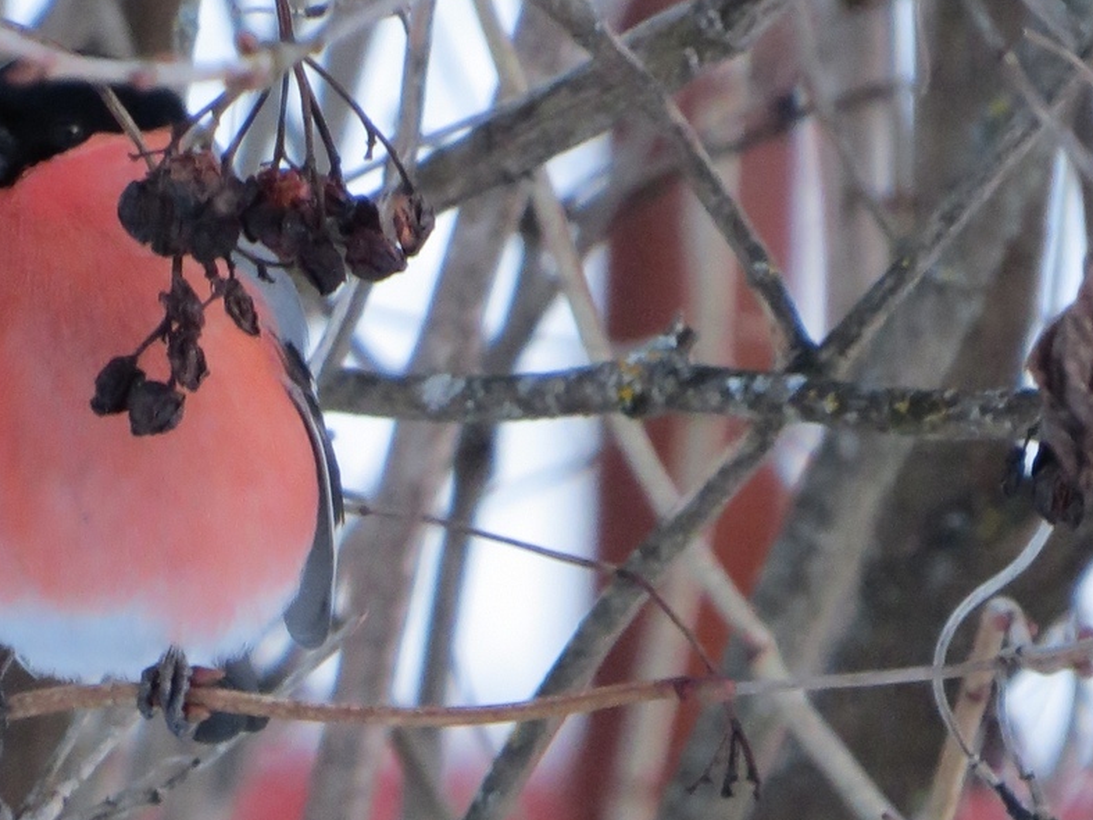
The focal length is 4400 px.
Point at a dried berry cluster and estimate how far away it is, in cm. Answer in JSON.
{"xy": [218, 241], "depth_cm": 68.1}
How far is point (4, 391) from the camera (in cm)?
88.7
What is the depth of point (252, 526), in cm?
90.7
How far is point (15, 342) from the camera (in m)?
0.887
